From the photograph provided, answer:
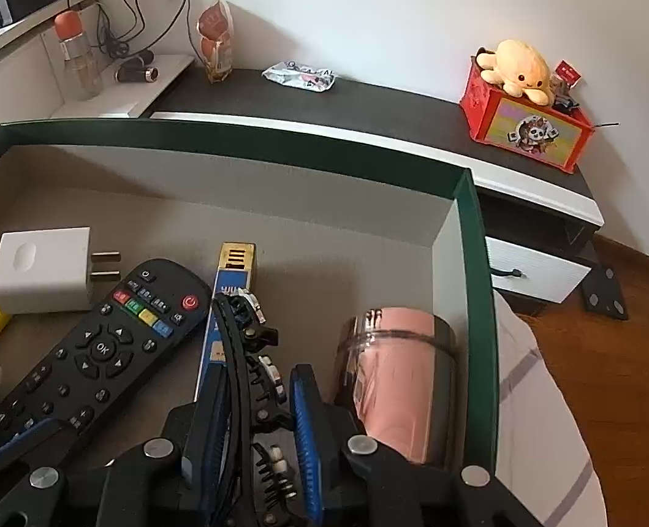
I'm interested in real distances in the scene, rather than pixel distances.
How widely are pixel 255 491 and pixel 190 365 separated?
7.1 cm

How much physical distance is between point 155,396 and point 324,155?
0.13 m

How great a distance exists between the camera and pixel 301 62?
0.99 m

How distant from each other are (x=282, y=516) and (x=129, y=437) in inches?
3.04

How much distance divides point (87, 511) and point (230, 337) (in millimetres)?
75

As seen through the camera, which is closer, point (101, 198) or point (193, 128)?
point (193, 128)

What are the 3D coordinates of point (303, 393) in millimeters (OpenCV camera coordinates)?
(-5, 36, 100)

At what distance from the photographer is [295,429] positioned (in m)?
0.10

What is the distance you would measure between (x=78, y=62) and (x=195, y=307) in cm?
96.0

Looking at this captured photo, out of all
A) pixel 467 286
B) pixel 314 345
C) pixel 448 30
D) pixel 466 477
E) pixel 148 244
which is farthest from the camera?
pixel 448 30

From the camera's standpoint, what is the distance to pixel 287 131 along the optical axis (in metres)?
0.17

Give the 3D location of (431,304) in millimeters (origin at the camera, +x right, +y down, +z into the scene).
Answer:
(53, 19, 181)

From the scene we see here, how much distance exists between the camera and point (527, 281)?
971 mm

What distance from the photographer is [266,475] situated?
94 millimetres

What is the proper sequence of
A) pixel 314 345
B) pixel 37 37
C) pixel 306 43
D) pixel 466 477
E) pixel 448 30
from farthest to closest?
pixel 306 43 > pixel 448 30 > pixel 37 37 > pixel 314 345 > pixel 466 477

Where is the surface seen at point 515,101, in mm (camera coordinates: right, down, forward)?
(472, -383, 763)

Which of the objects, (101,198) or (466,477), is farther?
(101,198)

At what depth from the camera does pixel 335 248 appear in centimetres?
19.6

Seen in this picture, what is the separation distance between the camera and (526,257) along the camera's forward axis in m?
0.89

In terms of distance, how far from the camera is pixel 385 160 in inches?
6.69

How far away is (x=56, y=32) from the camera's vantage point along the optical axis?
0.63 meters

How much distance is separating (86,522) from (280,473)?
56mm

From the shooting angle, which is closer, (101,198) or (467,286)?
(467,286)
